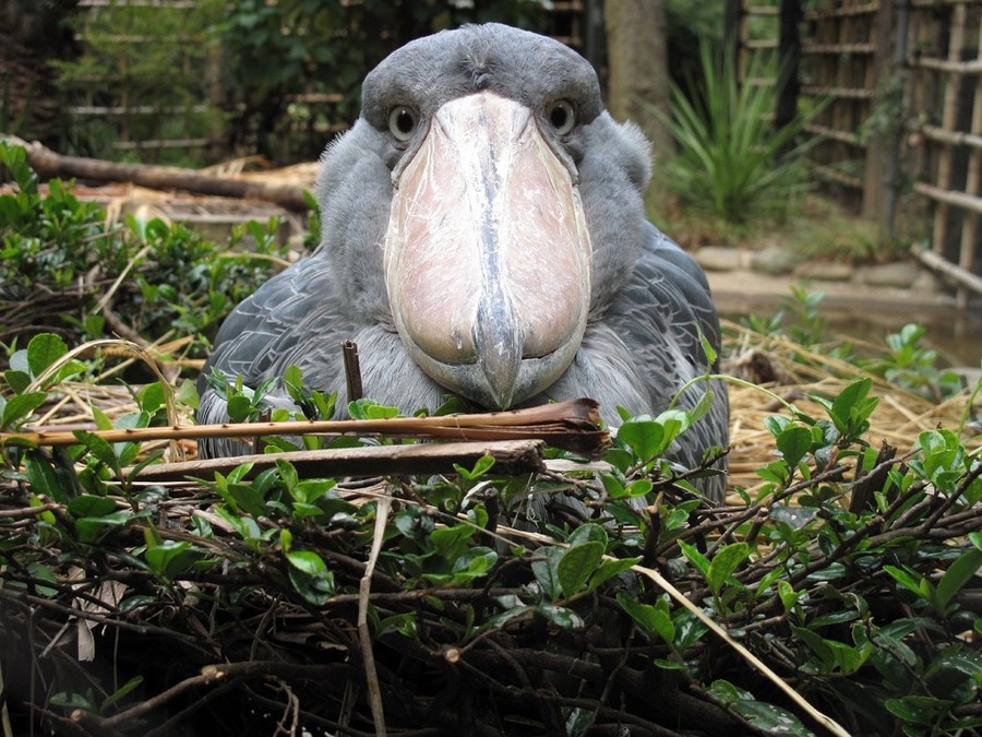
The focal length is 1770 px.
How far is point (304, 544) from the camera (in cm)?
125.6
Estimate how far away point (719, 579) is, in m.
1.263
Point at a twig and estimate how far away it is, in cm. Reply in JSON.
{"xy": [493, 424], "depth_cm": 126.9}
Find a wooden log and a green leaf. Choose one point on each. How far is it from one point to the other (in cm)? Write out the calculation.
Wooden log: at (366, 460), depth ≈ 125.2 cm
Green leaf: at (917, 709), depth ≈ 127.4 cm
Offset across the image ≈ 43.3 cm
Depth offset = 127.4 − 125.2 = 2.2 cm
Distance = √(offset across the image² + depth offset²) = √(43.3² + 2.2²) = 43.4 cm
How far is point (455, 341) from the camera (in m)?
1.438
